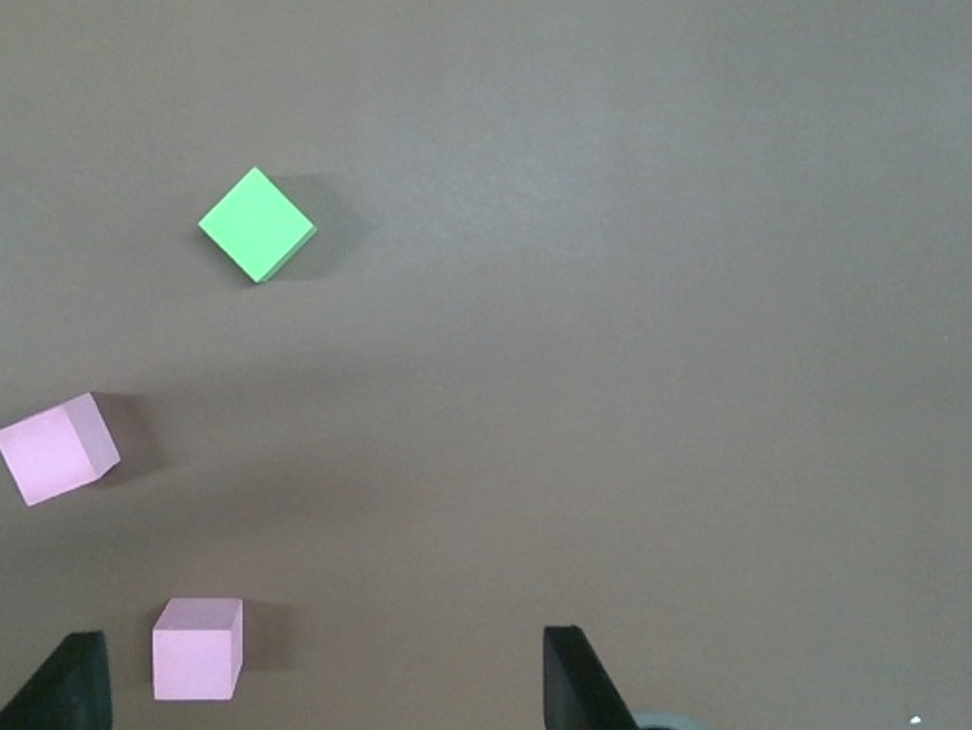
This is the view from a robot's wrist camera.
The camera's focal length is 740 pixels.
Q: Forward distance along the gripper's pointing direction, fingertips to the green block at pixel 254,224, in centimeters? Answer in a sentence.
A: Measured along the approach axis, the fingertips are short of the green block at pixel 254,224 by 39.9 cm.
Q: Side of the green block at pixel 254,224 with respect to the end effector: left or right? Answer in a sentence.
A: With respect to the fingers, the green block at pixel 254,224 is located on the left.
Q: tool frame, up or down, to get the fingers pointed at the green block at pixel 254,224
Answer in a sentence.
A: In the gripper's own frame, pointing straight at the green block at pixel 254,224 requires the gripper to move up.
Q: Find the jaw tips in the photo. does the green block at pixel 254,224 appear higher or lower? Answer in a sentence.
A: In the photo, the green block at pixel 254,224 appears higher than the jaw tips.
